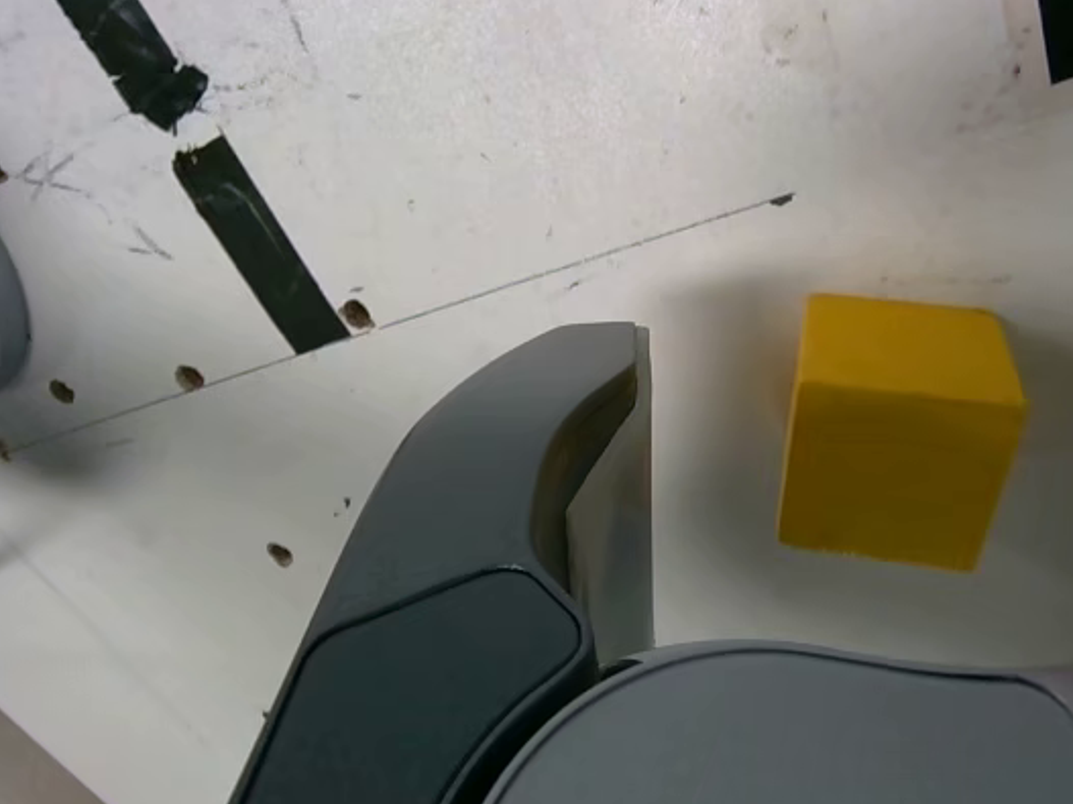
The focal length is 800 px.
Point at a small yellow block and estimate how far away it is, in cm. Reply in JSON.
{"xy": [909, 402], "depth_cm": 13.5}
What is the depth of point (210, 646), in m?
0.313
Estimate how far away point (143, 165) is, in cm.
20.0
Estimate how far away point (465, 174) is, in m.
0.181
